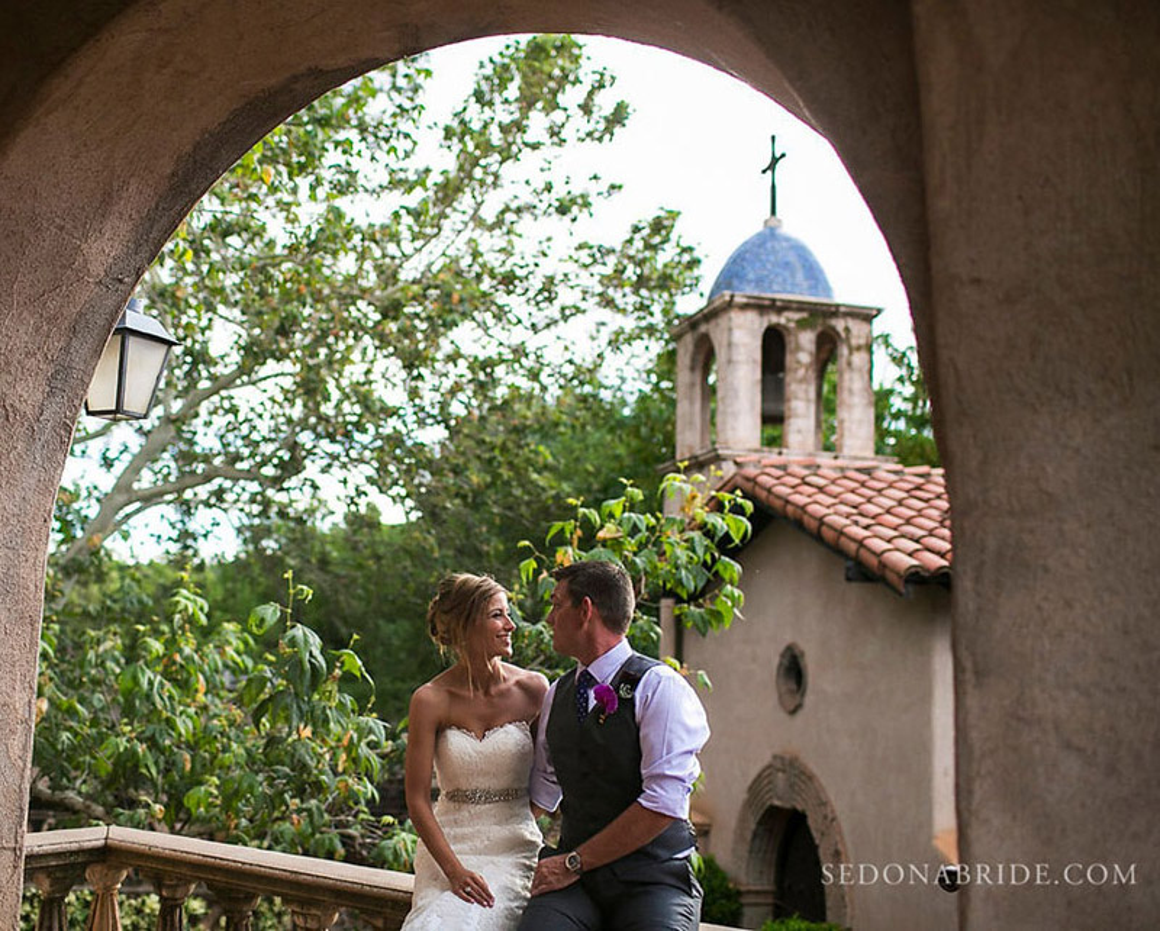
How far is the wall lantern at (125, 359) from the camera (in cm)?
371.7
